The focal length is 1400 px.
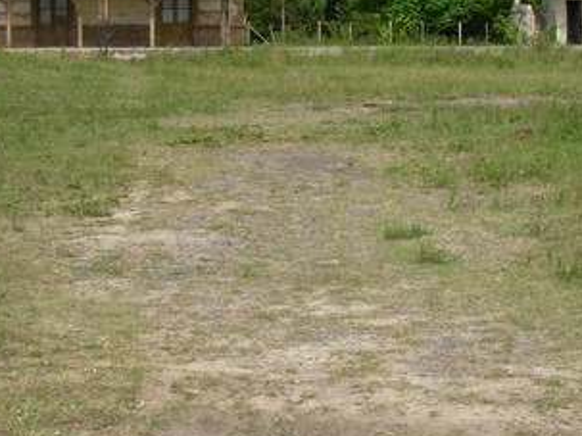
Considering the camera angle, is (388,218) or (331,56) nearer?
(388,218)

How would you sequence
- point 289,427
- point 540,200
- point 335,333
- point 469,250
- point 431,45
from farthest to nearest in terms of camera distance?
point 431,45 > point 540,200 > point 469,250 > point 335,333 > point 289,427

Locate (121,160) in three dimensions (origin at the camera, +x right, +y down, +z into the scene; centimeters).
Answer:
(-161, -56, 1367)

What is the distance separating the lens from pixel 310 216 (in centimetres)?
1087

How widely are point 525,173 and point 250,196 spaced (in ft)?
8.32

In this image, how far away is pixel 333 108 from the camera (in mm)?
19935

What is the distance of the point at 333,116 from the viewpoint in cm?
1866

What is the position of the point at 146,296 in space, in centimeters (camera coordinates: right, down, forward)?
(-83, 45, 828)

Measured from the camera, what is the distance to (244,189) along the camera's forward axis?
481 inches

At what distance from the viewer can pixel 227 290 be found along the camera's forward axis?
27.6 feet

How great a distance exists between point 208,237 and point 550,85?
585 inches

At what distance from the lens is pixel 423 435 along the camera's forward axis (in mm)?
5707

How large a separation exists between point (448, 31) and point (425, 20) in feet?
2.85

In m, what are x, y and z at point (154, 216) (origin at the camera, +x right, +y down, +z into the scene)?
(-1.04, -0.02, 10.94)

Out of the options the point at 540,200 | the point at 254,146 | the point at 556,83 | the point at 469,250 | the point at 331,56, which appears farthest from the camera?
the point at 331,56

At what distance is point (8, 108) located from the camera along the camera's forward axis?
18932mm

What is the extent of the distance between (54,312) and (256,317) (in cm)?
109

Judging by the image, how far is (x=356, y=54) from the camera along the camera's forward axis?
3228 cm

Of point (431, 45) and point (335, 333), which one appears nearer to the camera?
point (335, 333)

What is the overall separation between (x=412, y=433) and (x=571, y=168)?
7305 mm

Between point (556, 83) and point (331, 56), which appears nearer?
point (556, 83)

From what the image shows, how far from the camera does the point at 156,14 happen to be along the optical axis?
44.7 meters

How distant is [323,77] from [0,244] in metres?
16.7
